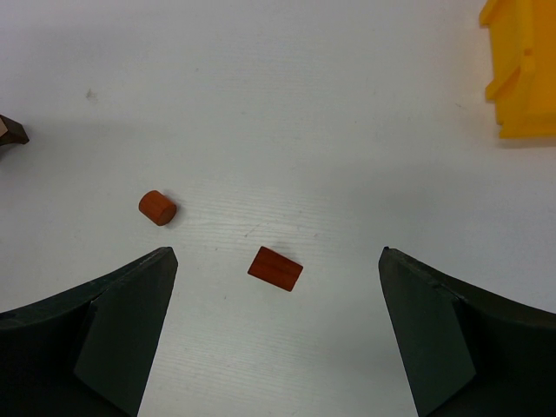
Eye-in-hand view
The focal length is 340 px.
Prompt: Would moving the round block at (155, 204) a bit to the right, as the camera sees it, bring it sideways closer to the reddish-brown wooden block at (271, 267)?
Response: yes

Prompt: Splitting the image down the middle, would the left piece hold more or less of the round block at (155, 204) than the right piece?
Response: more

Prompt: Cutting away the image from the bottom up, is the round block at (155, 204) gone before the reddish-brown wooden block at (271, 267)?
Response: no

